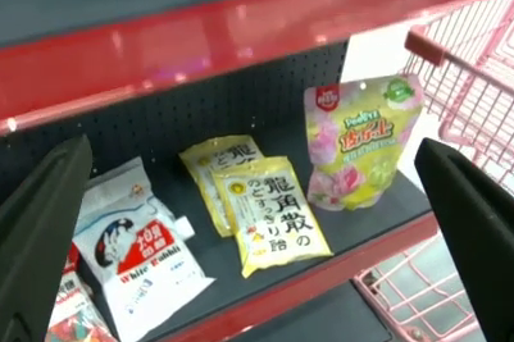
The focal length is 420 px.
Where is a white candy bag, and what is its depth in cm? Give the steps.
Pixel: (130, 233)
Endpoints: (93, 271), (188, 226)
Size in pixels = √((188 - 93)² + (271 - 226)²) = 105 px
True size ≈ 14.0 cm
Depth = focal length · true size / size in pixels = 420 · 14.0 / 105 = 56.0 cm
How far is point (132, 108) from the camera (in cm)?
63.1
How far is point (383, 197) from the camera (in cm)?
67.2
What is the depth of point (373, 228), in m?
0.634
